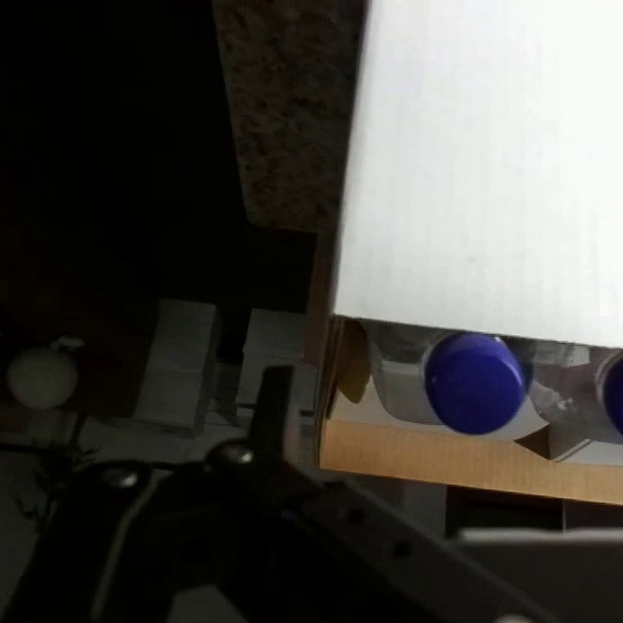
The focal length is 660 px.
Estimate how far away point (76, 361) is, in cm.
297.0
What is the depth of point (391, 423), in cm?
50.3
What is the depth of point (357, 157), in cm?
24.0
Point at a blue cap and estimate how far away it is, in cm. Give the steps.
Pixel: (474, 376)
Edges: (451, 337), (497, 428)
Apparent span = √((497 - 451)² + (428 - 337)²) = 102 px
Physical span ≈ 3.2 cm
Distance = focal length · physical span / apparent span = 660 · 3.2 / 102 = 20.7 cm
